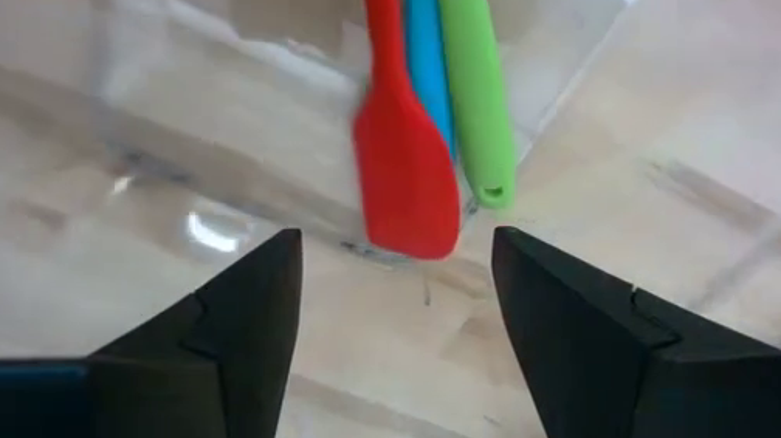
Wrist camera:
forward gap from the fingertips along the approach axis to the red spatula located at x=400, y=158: 6.5 centimeters
